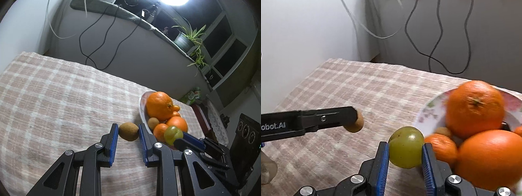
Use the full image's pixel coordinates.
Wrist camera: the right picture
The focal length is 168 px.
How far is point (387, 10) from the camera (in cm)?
55.6
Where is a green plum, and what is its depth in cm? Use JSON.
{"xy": [406, 147], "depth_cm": 11.8}
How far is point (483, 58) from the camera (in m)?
0.517
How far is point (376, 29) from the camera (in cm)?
64.3
